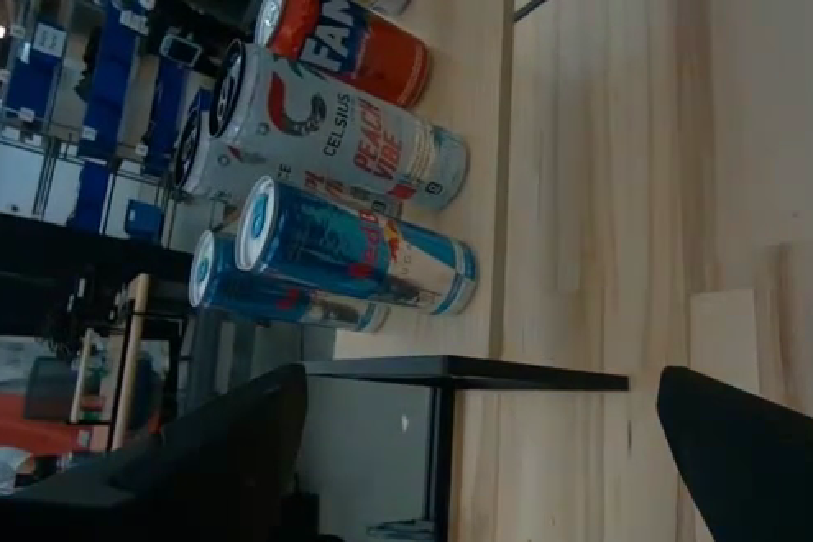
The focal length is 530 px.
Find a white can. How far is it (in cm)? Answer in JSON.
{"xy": [296, 117], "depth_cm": 28.1}
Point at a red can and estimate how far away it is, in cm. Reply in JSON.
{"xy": [329, 33], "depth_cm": 36.6}
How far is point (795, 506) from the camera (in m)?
0.071
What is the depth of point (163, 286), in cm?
265.9
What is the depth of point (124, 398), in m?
2.488
